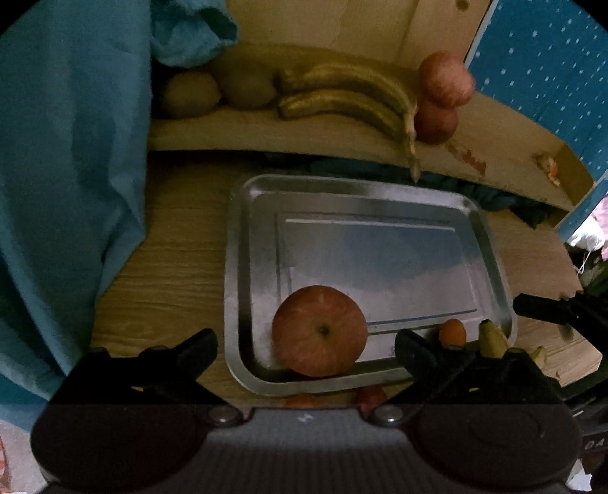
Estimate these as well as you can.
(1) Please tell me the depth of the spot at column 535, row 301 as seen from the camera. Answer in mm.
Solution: 163 mm
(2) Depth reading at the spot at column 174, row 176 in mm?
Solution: 283 mm
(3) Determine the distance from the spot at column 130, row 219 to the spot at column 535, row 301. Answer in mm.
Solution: 355 mm
